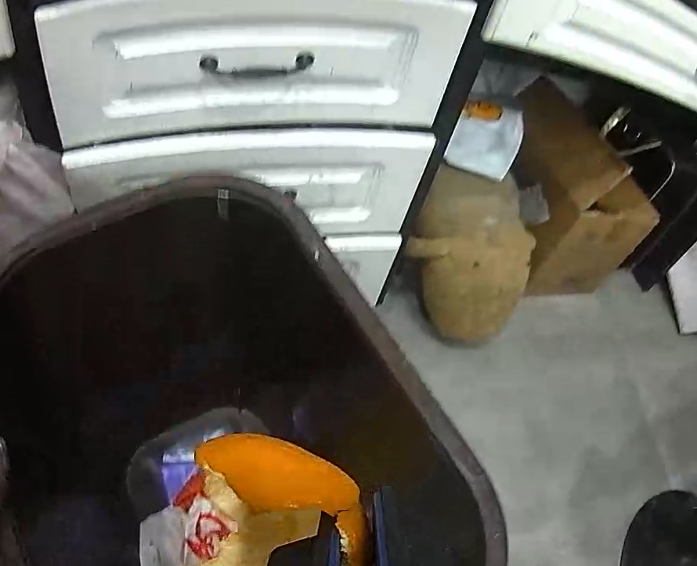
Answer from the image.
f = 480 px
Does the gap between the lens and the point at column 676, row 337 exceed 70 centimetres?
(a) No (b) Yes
(b)
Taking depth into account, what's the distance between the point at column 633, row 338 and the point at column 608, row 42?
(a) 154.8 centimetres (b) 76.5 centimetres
(b)
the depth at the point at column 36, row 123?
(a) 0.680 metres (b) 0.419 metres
(b)
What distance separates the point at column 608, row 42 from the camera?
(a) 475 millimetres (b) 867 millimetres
(a)
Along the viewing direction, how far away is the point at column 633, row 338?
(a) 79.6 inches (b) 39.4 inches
(b)
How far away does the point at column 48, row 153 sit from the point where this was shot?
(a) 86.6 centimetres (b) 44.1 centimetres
(b)
